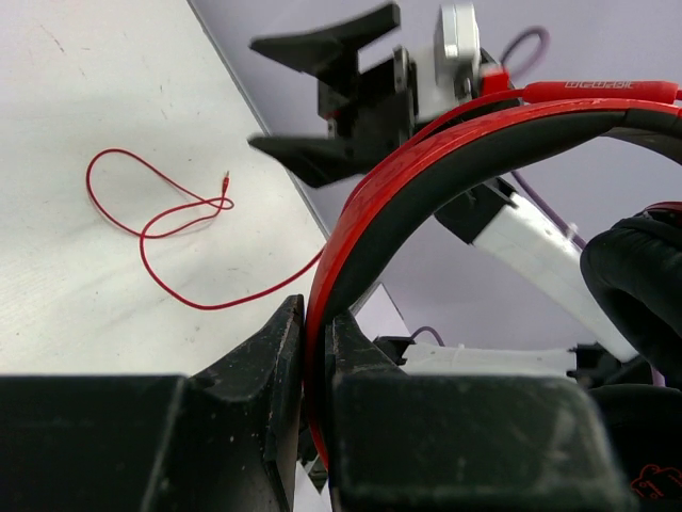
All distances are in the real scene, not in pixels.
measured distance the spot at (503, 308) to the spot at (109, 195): 26.0 inches.
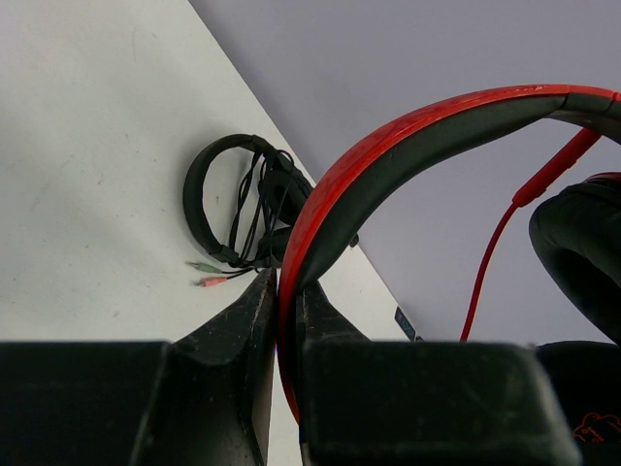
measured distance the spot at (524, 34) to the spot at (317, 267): 15.8 inches.
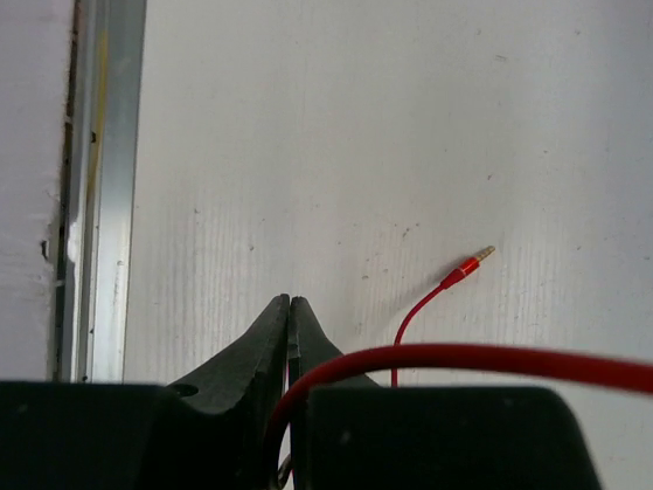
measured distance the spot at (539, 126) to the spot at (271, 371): 9.3 inches.
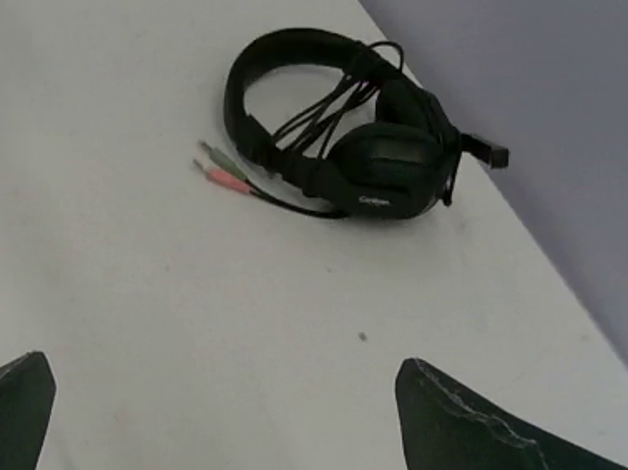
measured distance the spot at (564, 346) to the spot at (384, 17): 14.8 inches.
